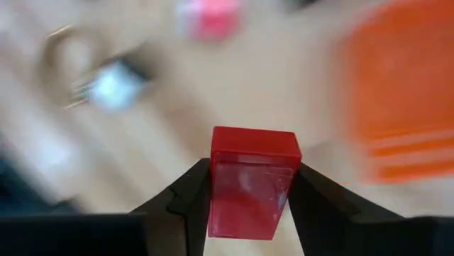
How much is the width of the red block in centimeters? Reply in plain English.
Probably around 3.0 cm.
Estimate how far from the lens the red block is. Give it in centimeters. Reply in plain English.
Close to 8.2 cm.
